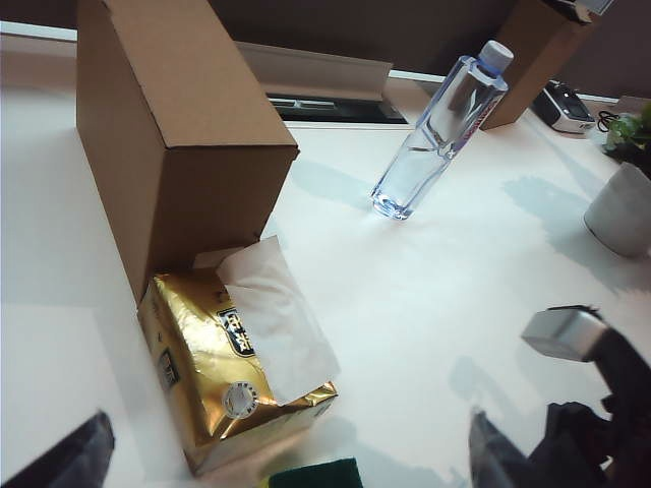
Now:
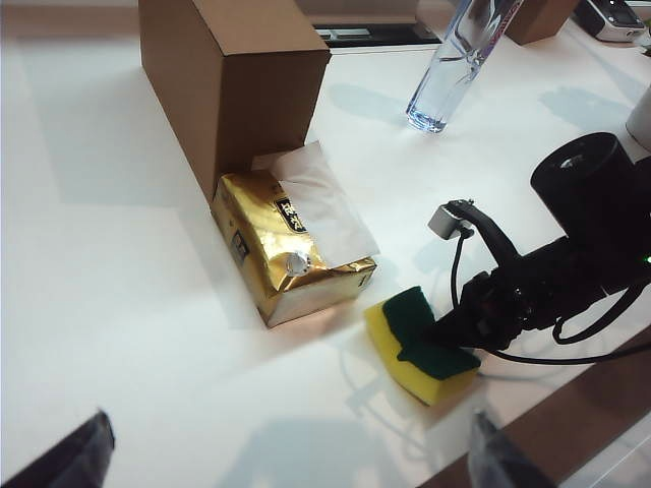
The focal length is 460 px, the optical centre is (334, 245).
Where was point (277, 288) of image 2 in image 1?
[211, 432]
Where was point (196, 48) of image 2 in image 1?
[136, 128]
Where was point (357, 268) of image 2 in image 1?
[314, 402]
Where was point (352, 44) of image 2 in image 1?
[317, 117]
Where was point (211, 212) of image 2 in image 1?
[137, 315]
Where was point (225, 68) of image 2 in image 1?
[167, 161]
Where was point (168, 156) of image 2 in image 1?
[93, 238]
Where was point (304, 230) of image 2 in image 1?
[252, 352]
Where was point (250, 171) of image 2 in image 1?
[191, 269]
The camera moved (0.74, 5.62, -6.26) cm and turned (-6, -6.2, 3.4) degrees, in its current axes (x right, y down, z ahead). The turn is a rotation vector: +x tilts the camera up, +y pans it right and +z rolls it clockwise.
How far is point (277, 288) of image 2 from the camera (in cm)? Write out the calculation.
In image 1: (211, 432)
Lens distortion: small
Corrected for the turn = (211, 432) rotated by (6, 6.2, -3.4) degrees = (276, 380)
Disparity in y = 380 - 288 = 92 px
Pixels from centre = 380 - 245 = 135 px
Depth = (focal length · move down - pixels from centre · move ahead) / disparity = (460 · 5.62 - 135 · (-6.26)) / 92 = (2585.2 - (-845.1)) / 92 = 3430.3 / 92 = 37.3 cm
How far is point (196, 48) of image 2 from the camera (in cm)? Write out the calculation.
In image 1: (136, 128)
Lens distortion: small
Corrected for the turn = (136, 128) rotated by (6, 6.2, -3.4) degrees = (180, 92)
Disparity in y = 92 - 48 = 44 px
Pixels from centre = 92 - 245 = -153 px
Depth = (focal length · move down - pixels from centre · move ahead) / disparity = (460 · 5.62 - (-153) · (-6.26)) / 44 = (2585.2 - 957.78) / 44 = 1627.42 / 44 = 37.0 cm
